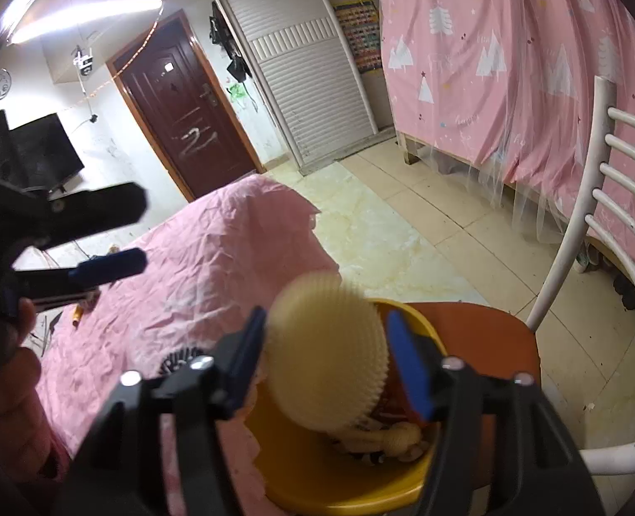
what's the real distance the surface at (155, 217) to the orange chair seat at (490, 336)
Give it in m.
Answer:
2.70
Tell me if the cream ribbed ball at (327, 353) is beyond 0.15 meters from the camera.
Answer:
no
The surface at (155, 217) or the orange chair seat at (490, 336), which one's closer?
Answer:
orange chair seat at (490, 336)
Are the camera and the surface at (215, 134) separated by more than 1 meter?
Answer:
yes
